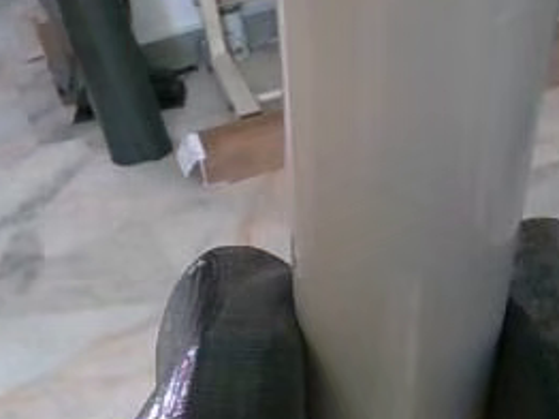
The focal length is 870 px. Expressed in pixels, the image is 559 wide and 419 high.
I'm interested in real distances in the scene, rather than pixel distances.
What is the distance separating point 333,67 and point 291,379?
0.027 metres

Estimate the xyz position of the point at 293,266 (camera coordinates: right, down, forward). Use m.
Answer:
(0.001, 0.005, 0.083)

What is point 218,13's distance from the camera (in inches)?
69.88

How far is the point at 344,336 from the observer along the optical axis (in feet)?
0.255

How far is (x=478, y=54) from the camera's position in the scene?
6.2cm

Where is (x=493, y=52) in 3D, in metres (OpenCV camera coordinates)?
(0.016, -0.011, 0.063)

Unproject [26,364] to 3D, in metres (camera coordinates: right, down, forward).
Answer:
(-0.355, 0.219, 1.239)

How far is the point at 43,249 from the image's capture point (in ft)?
4.829

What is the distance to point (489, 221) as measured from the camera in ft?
0.233

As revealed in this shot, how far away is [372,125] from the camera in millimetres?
66

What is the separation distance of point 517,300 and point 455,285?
0.036ft

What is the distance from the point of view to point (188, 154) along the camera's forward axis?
1517mm

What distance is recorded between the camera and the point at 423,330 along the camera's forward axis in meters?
0.075

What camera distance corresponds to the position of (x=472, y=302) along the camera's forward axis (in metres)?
0.075
